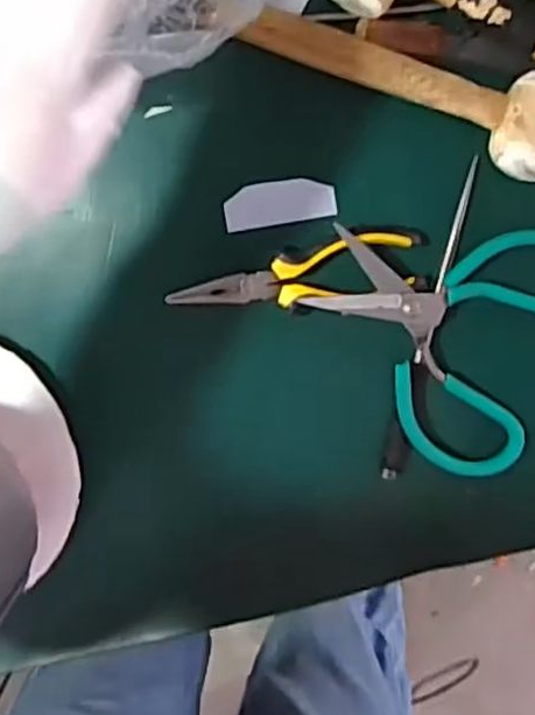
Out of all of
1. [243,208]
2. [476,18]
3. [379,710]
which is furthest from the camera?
[379,710]

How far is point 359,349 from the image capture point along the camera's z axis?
0.50 metres

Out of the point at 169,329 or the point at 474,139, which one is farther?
the point at 169,329

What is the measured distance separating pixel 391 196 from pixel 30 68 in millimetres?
271

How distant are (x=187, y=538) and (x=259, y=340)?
0.20 meters

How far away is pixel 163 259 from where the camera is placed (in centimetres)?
49.7

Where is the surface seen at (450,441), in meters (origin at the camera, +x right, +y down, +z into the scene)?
(0.115, 0.051, 0.500)

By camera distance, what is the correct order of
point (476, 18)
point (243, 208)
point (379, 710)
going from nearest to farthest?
point (476, 18) < point (243, 208) < point (379, 710)

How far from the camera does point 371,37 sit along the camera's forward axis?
452 mm

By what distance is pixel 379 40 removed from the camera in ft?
1.48

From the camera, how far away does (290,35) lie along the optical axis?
0.44 metres

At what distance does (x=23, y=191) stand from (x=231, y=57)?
227 mm

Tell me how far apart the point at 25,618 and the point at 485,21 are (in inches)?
20.05

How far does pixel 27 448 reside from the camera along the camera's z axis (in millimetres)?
504

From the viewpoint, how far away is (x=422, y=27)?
0.45 m

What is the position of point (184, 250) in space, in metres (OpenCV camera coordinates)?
(-0.055, -0.072, 0.496)

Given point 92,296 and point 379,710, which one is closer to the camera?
point 92,296

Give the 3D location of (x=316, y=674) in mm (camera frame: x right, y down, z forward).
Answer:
(42, 278, 723)

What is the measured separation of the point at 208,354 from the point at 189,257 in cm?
6.6

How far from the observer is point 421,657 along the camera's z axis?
145.5cm

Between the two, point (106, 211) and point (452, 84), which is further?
point (106, 211)

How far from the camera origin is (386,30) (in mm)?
449

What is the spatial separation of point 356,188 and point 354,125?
0.130 feet
